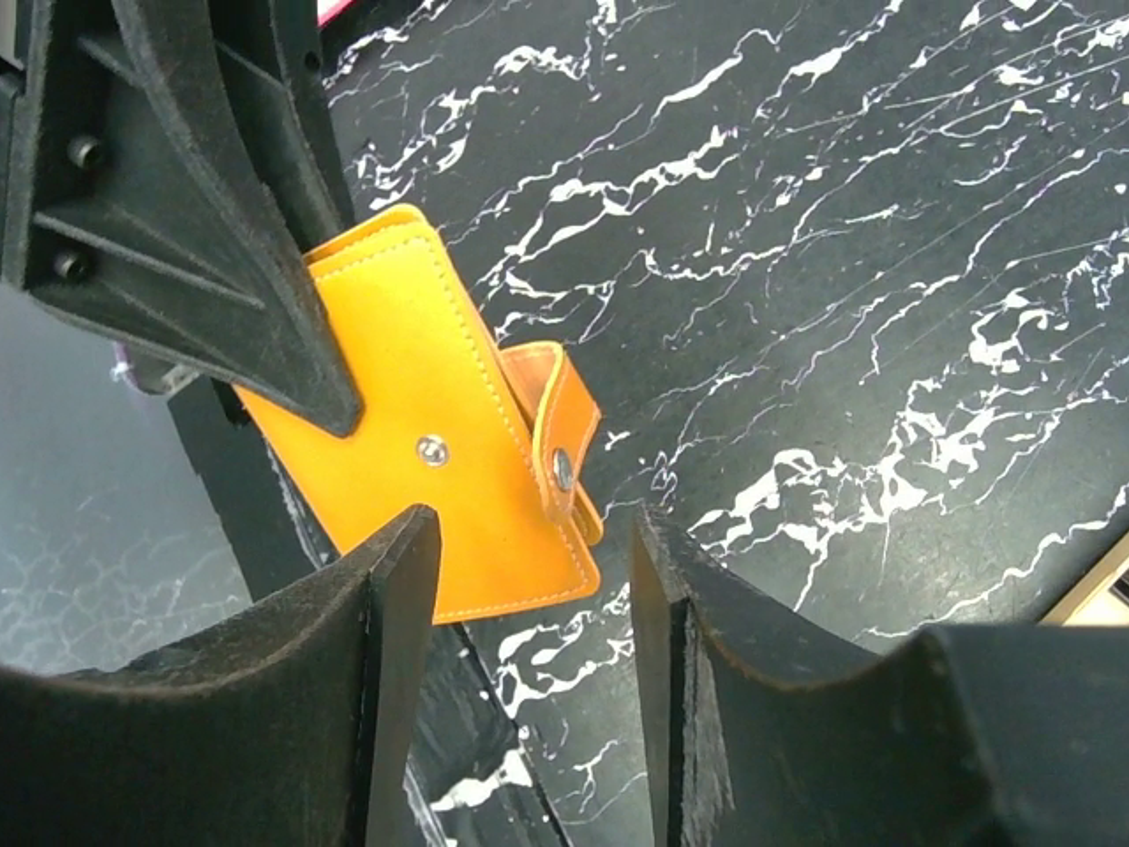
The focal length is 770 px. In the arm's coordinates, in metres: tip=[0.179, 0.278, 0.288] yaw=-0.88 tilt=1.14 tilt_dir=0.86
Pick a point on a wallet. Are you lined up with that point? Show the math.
Wallet: at (466, 445)
Spot straight below the gripper: (723, 581)
Offset right in the picture ~ -0.027 m
Offset up in the picture ~ 0.022 m
Picture right, in the arm's axes = (cos(yaw), sin(yaw)) = (cos(-0.88), sin(-0.88)) = (0.637, -0.771)
Picture up, in the arm's axes = (-sin(yaw), cos(yaw)) = (0.771, 0.637)
Move = offset right * picture right + offset up * picture up = -0.027 * (0.637, -0.771) + 0.022 * (0.771, 0.637) = (0.000, 0.035) m
New position = tip + move = (0.179, 0.278) + (0.000, 0.035) = (0.179, 0.313) m
Distance to move = sqrt(0.000**2 + 0.035**2) = 0.035 m
Lined up (within 0.02 m)? 0.035 >= 0.02, so no
